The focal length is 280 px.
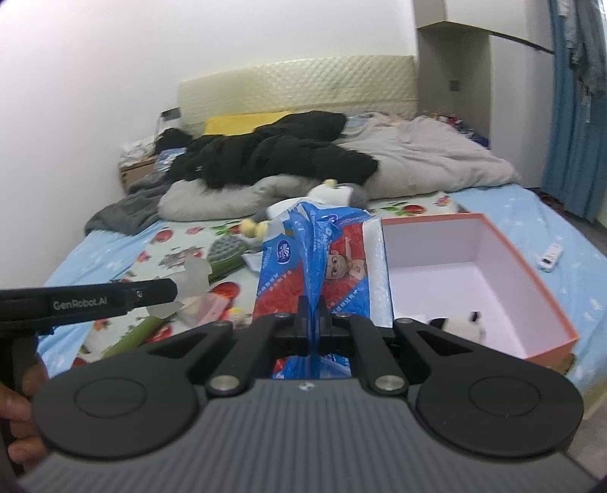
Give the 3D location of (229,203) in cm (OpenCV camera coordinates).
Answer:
(-24.1, -10.2, 84.7)

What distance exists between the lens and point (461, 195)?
0.807 metres

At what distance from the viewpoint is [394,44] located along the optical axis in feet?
5.705

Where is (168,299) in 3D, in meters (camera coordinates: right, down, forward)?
(-0.098, 0.044, 0.178)

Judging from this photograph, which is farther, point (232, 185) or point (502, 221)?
point (232, 185)

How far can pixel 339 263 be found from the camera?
16.8 centimetres

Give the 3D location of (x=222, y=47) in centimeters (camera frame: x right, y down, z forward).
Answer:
(-65.4, -143.7, 173.5)

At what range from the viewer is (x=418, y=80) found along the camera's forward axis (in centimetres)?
181.2

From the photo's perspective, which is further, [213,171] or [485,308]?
[213,171]

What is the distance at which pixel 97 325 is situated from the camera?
1.396ft

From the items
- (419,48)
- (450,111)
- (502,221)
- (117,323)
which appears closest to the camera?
(117,323)

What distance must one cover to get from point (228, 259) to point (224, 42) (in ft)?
6.374

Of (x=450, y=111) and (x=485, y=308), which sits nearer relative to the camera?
(x=485, y=308)

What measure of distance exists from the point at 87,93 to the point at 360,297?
80.77 inches

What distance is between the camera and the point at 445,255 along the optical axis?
0.536 meters

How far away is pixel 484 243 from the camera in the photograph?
48.0 centimetres

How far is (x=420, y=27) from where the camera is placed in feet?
4.984

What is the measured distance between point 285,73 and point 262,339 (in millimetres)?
2113

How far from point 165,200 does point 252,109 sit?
1287mm

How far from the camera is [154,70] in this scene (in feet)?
5.752

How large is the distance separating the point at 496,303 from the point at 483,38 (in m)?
1.923

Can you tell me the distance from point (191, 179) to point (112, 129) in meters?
1.220

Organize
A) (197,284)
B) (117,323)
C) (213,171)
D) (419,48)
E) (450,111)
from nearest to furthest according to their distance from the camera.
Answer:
1. (197,284)
2. (117,323)
3. (213,171)
4. (419,48)
5. (450,111)
